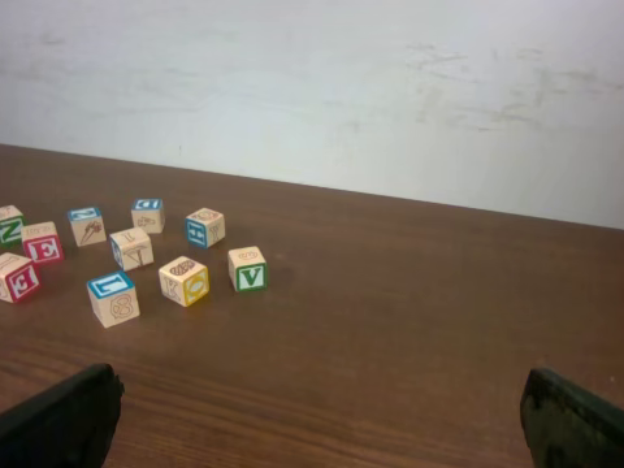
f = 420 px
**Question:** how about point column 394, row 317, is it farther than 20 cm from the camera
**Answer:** yes

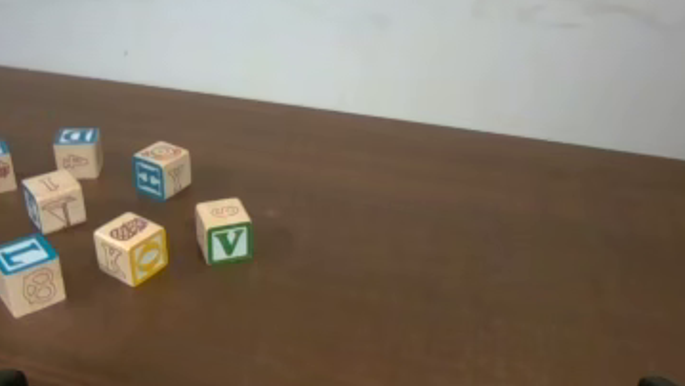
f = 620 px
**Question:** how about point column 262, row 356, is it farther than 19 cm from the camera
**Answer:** yes

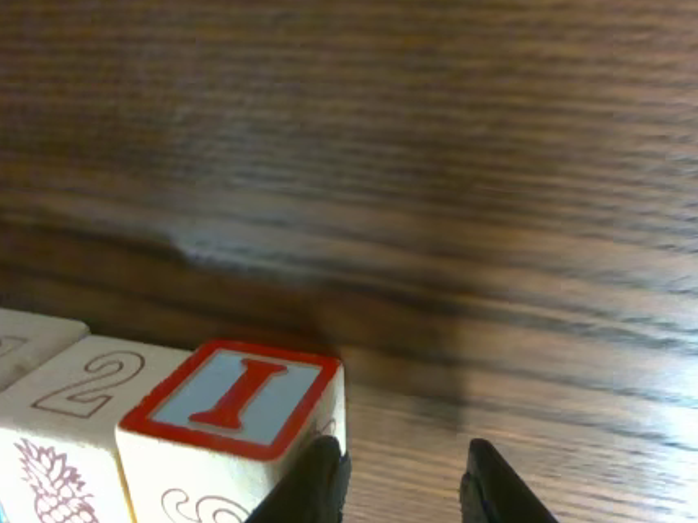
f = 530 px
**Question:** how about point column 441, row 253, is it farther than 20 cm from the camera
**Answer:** no

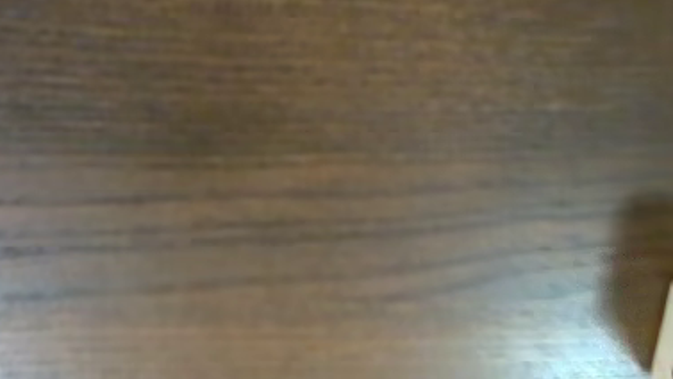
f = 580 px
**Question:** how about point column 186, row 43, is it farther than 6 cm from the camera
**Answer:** yes

